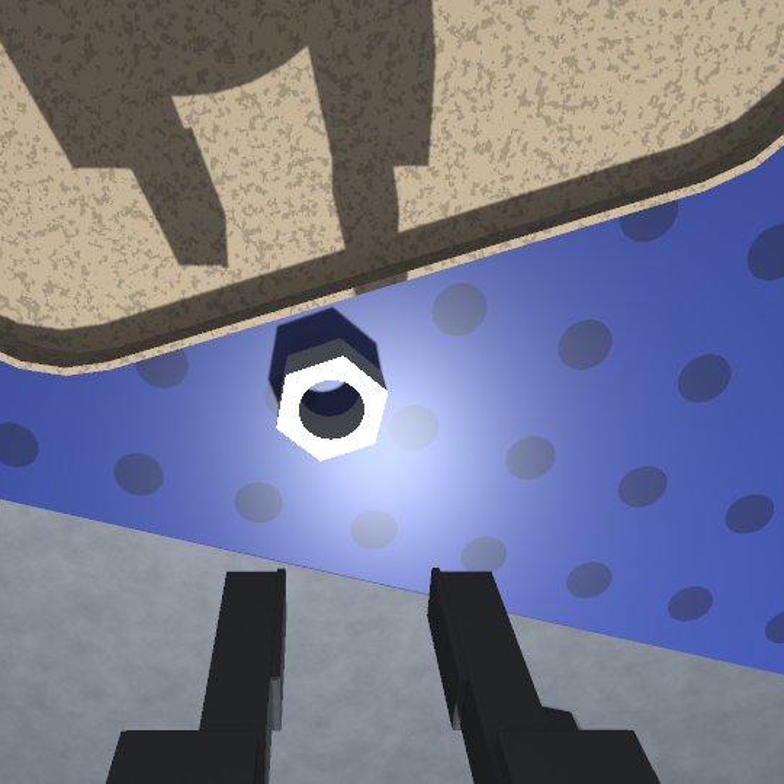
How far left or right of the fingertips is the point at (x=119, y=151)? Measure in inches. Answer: left 2.5
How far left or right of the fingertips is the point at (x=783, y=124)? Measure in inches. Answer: right 4.7
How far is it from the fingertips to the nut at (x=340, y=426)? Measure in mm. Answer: 82
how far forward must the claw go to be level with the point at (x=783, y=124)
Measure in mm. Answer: 82
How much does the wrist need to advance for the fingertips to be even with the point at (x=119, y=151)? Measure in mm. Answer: 89
